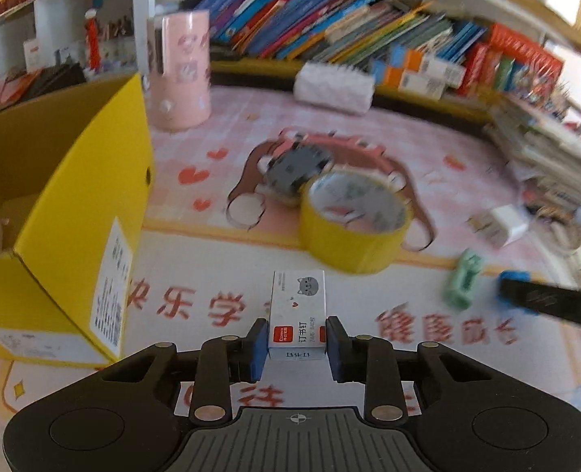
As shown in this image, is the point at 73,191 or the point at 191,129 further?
the point at 191,129

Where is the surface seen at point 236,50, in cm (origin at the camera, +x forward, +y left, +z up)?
(53.9, 11.4, 38.8)

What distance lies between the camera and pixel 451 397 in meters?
0.058

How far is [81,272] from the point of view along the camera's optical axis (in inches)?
5.36

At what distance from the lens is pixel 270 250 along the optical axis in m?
0.253

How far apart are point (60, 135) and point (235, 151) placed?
8.38 inches

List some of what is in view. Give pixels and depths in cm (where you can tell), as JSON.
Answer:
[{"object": "staple box", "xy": [297, 314], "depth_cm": 14.1}, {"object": "tape roll", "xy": [355, 221]}, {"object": "round gadget", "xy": [299, 170], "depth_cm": 26.4}, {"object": "open carton", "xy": [76, 223], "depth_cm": 13.4}]

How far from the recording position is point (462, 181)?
1.221ft

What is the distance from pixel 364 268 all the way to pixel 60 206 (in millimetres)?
214

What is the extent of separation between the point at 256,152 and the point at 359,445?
347mm

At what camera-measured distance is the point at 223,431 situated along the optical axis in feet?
0.170

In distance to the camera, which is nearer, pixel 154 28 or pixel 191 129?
pixel 154 28

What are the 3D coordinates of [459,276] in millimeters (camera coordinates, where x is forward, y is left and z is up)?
(231, -146, -34)

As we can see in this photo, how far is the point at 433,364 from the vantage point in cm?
7.6

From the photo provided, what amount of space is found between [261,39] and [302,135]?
308mm

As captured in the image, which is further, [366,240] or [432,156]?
[432,156]

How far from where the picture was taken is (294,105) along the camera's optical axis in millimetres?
477

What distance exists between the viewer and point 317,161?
0.266m
